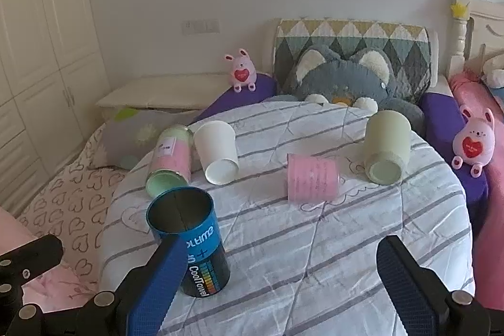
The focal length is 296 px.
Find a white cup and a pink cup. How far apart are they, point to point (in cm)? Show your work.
White cup: at (217, 153), depth ≈ 42.5 cm
Pink cup: at (312, 178), depth ≈ 37.0 cm
Difference in the image plane ≈ 13.7 cm
Depth difference = 42.5 - 37.0 = 5.5 cm
Straight-line distance = sqrt(difference in the image plane^2 + depth difference^2) = sqrt(13.7^2 + 5.5^2) = 14.8 cm
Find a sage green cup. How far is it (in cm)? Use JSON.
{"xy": [387, 148], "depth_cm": 39.0}
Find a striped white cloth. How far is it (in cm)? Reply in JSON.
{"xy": [325, 280], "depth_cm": 29.5}
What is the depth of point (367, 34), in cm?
108.5
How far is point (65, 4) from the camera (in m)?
1.34
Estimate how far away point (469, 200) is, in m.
0.59
